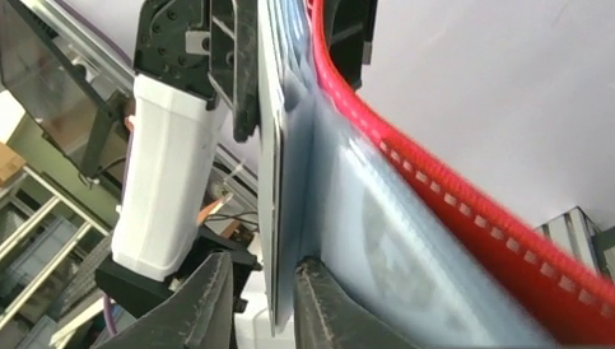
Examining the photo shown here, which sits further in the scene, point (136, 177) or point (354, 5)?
point (136, 177)

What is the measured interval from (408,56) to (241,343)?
1.257 feet

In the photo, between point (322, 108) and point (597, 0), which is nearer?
point (322, 108)

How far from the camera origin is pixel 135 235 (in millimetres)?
420

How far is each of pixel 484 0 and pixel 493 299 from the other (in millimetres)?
572

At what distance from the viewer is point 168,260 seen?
429 mm

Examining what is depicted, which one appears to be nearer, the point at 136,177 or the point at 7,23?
the point at 136,177

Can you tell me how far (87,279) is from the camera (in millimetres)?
825

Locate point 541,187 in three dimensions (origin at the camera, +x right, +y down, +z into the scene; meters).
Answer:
(0.290, 0.018, 0.704)

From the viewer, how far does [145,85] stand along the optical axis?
0.345 meters

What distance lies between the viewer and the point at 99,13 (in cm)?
70.3

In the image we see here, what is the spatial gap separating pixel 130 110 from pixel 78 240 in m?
3.719

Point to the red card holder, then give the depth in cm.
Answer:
(503, 254), 9.6 cm

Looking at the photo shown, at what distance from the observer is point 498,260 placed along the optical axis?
0.097m

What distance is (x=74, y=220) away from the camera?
13.617 ft

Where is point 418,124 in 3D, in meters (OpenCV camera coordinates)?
(0.136, -0.061, 0.695)

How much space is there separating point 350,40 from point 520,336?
0.156m

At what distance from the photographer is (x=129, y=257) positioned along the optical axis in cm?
42.9
